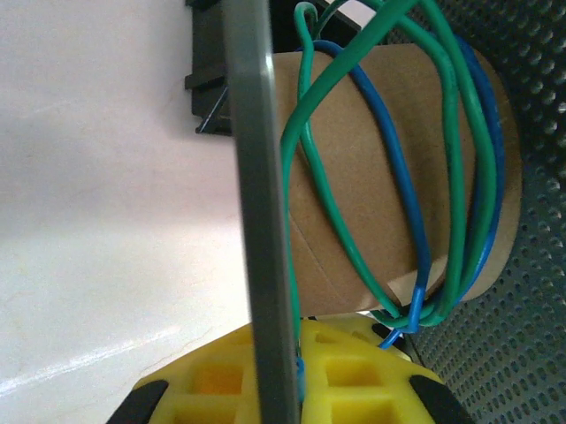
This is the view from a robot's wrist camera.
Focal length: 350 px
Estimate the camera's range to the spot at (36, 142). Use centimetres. About 28.1 centimetres
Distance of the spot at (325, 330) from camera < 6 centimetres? No
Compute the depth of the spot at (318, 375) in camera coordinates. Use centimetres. About 6.6 centimetres
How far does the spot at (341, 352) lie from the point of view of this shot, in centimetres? About 7.3 centimetres
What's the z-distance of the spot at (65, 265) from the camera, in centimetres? About 30.0 centimetres
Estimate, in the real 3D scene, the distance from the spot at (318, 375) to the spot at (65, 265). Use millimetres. About 306 millimetres
